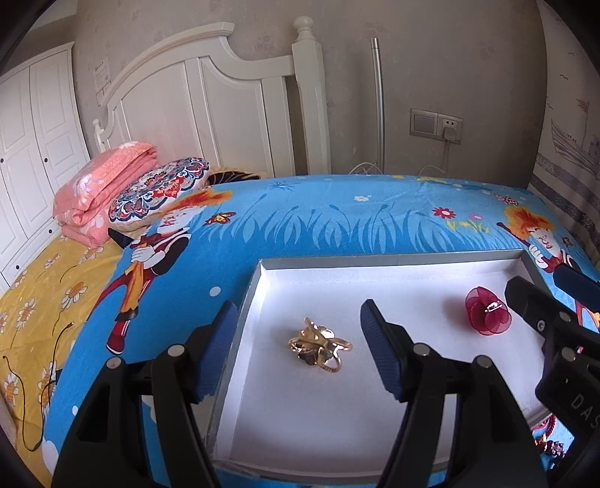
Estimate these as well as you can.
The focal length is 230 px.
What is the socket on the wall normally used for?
Plugging in electrical devices.
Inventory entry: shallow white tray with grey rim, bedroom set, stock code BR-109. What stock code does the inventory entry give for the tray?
The stock code given for the tray is BR-109.
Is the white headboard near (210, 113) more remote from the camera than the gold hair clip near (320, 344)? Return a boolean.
true
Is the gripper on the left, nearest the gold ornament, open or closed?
The gripper is open.
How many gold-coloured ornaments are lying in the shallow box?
There is one gold-coloured ornament in the box.
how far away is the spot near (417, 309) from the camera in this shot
172 mm
